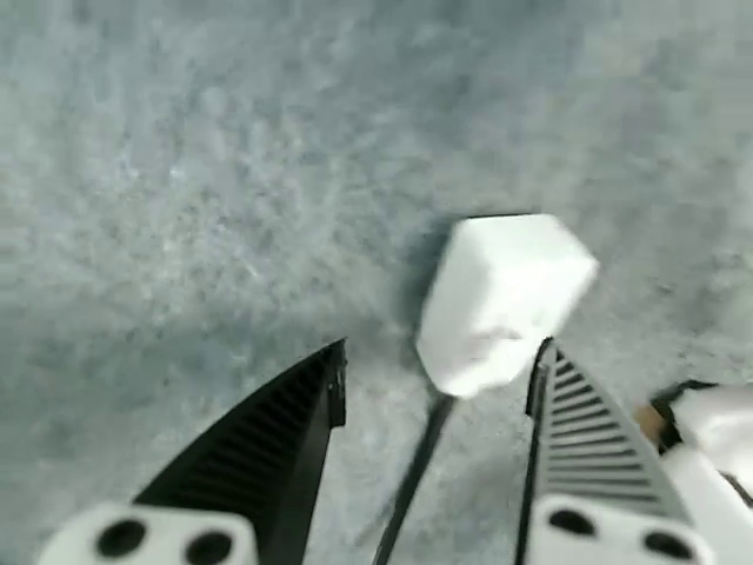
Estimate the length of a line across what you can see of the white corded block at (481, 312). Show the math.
True size ≈ 5.6 cm
Opposite edges: (433, 382), (550, 215)
Size in pixels = √((550 - 433)² + (382 - 215)²) = 204 px
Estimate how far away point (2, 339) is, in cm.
13.3
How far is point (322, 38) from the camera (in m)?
0.112
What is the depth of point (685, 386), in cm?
20.2
